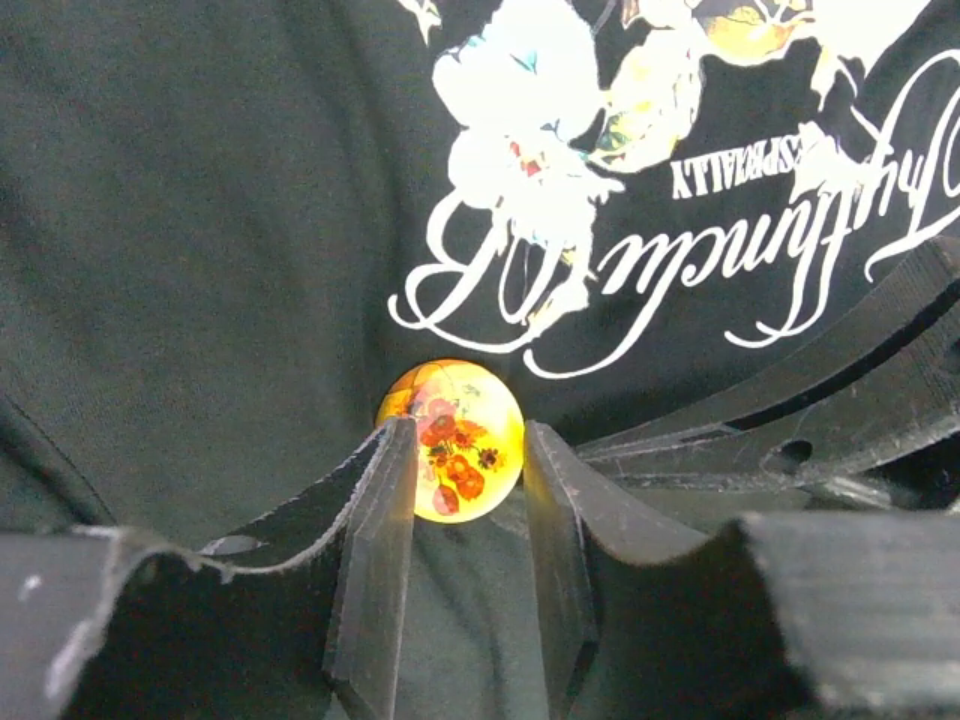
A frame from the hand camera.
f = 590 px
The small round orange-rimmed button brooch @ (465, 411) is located 7mm from the end effector's fingertips.
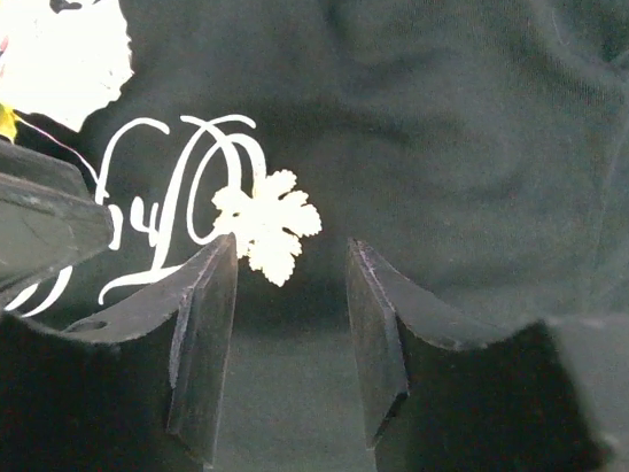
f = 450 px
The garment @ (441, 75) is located 81mm from the end effector's fingertips.
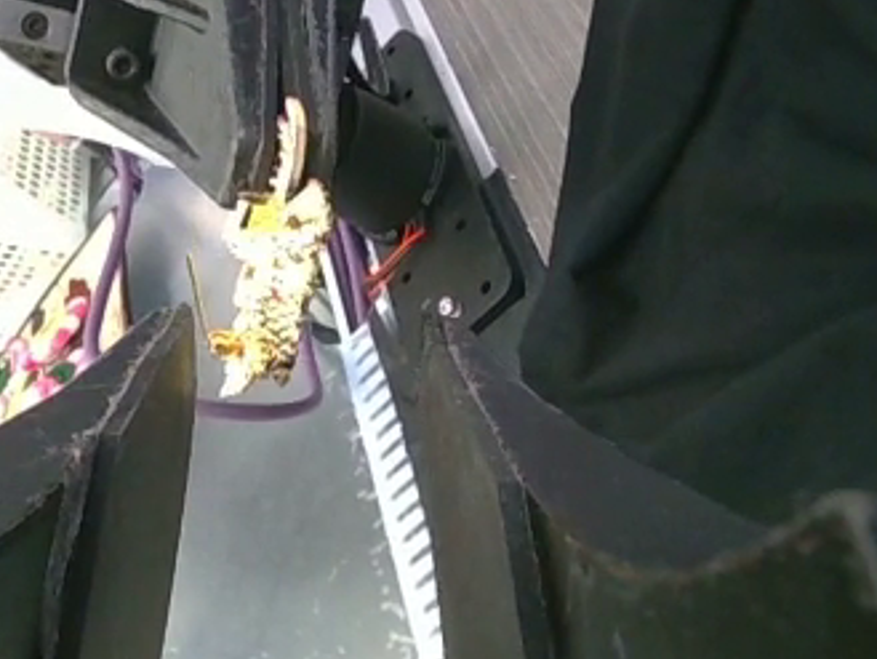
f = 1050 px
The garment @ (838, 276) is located 252mm from the end effector's fingertips.
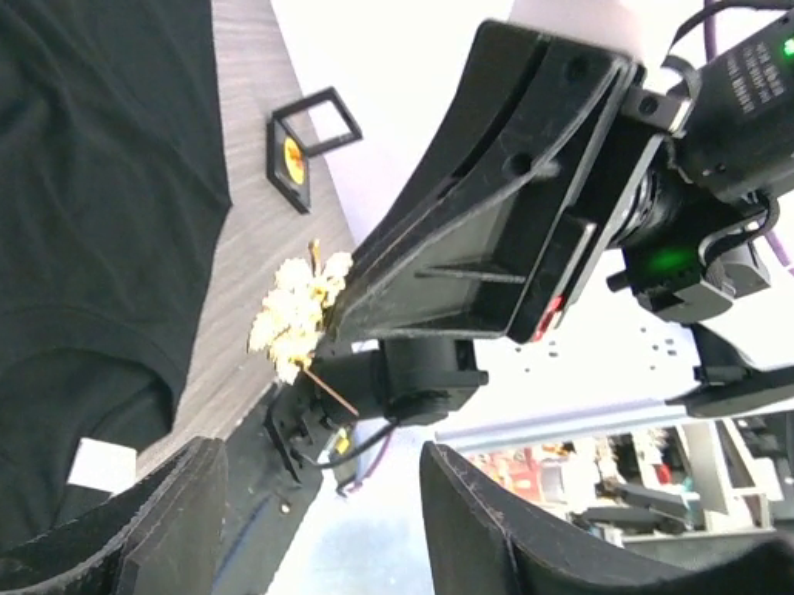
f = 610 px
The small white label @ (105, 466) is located 193mm from the end effector's fingertips.
